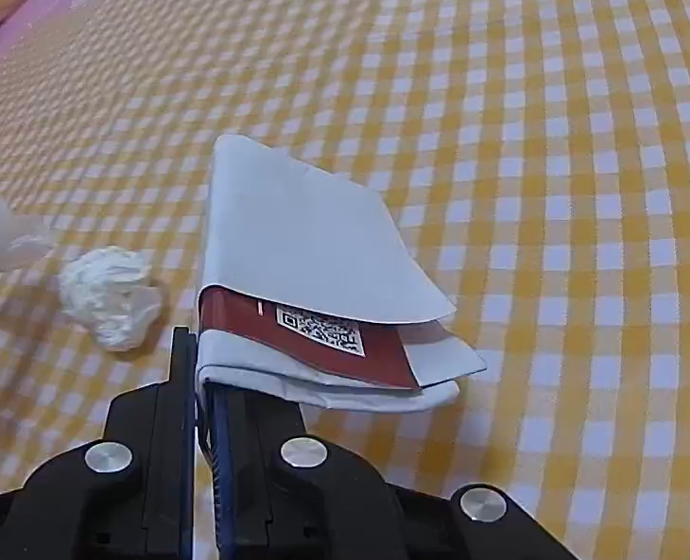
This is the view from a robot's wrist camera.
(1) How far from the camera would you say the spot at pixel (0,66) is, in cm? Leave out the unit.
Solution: 65.6
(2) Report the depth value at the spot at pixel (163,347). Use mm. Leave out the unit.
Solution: 264
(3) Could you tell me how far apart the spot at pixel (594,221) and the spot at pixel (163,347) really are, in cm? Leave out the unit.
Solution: 19.8
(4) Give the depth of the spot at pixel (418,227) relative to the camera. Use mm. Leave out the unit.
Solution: 251
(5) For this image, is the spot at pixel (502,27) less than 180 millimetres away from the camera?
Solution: no
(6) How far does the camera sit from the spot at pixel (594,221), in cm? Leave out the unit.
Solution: 21.7
